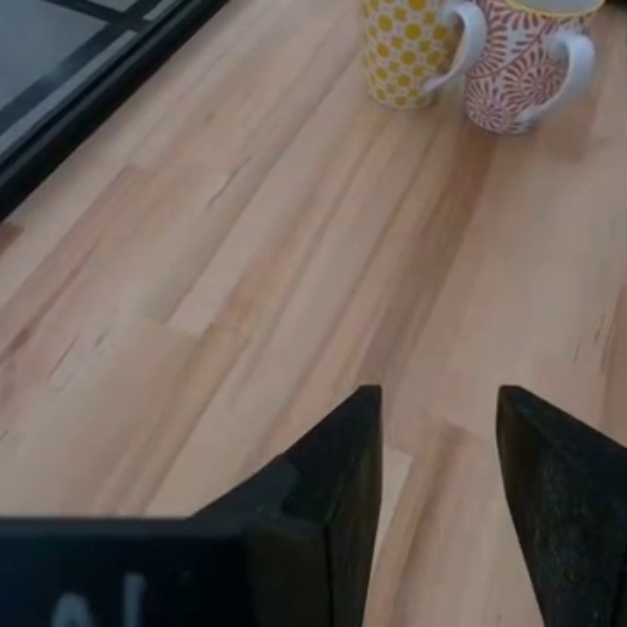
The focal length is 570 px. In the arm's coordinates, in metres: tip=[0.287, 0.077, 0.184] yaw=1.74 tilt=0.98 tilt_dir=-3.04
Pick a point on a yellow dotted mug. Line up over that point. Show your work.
Yellow dotted mug: pixel (403, 44)
Where the gripper would land: (382, 601)
Gap right in the image: about 0.003 m
Gap up in the image: about 0.344 m
Image right, in the arm's axes = (cos(yaw), sin(yaw)) = (cos(1.74), sin(1.74)) = (-0.168, 0.986)
Image up, in the arm's axes = (-sin(yaw), cos(yaw)) = (-0.986, -0.168)
Move = gap right * image right + gap up * image up = 0.003 * (-0.168, 0.986) + 0.344 * (-0.986, -0.168) = (-0.340, -0.055) m
Goal = tip + move = (0.287, 0.077) + (-0.340, -0.055) = (-0.053, 0.022) m
Distance to move = sqrt((-0.340)^2 + (-0.055)^2) = 0.344 m
Already lined up (within 0.02 m)? 0.344 >= 0.02, so no
